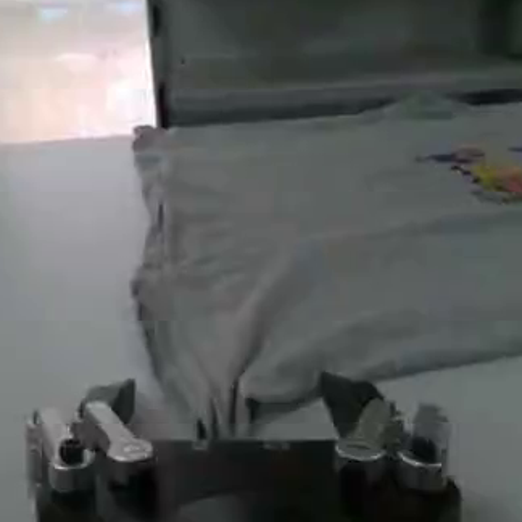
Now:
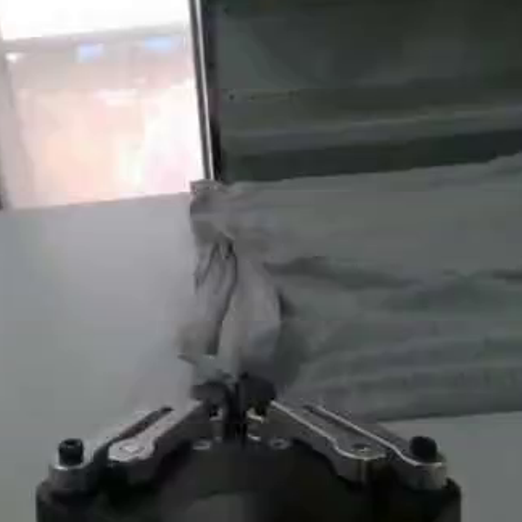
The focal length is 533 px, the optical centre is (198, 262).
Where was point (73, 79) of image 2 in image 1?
[32, 40]
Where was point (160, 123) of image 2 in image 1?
[116, 85]
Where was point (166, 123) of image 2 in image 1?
[122, 85]
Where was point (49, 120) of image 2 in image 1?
[9, 79]
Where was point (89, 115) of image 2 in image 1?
[48, 75]
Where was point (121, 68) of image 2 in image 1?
[79, 31]
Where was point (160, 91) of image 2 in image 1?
[116, 54]
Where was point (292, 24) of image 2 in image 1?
out of view
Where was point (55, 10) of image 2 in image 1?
out of view
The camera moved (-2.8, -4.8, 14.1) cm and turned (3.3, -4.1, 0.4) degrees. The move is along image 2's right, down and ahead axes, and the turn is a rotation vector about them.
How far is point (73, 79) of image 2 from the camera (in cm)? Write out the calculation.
In image 1: (32, 40)
Lens distortion: small
Without the rotation = (32, 40) rotated by (-3.3, 4.1, -0.4) degrees = (75, 80)
Parallax in x = 75 - 73 = 2 px, too small to triangulate
Depth by eye ~ 155.2 cm
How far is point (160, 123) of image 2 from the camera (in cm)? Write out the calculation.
In image 1: (116, 85)
Lens distortion: small
Without the rotation = (116, 85) rotated by (-3.3, 4.1, -0.4) degrees = (155, 120)
Parallax in x = 155 - 160 = -5 px, too small to triangulate
Depth by eye ~ 159.7 cm
